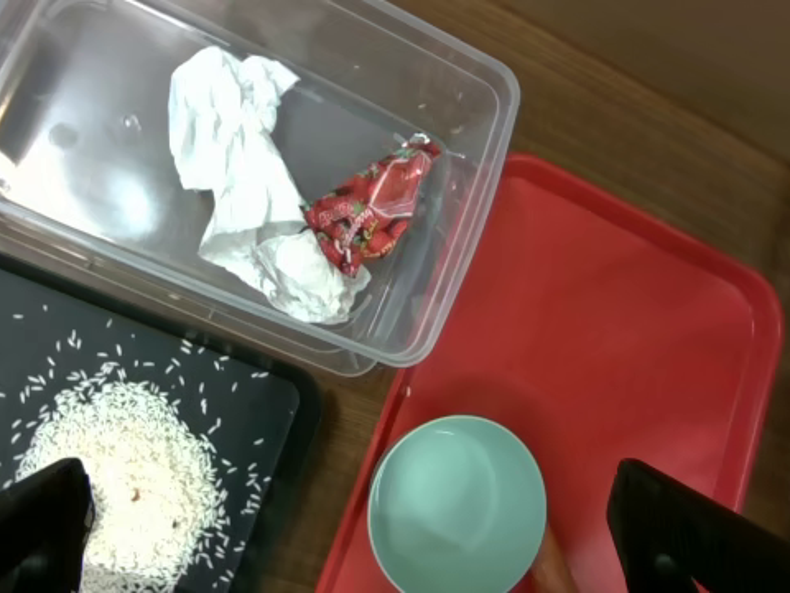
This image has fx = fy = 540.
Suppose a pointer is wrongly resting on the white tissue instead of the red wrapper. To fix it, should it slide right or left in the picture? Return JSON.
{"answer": "right"}
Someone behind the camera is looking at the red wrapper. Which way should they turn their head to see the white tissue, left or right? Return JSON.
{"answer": "left"}
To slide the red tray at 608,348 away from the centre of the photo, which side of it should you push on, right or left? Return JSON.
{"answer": "left"}
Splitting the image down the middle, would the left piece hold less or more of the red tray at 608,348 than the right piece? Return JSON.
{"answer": "less"}
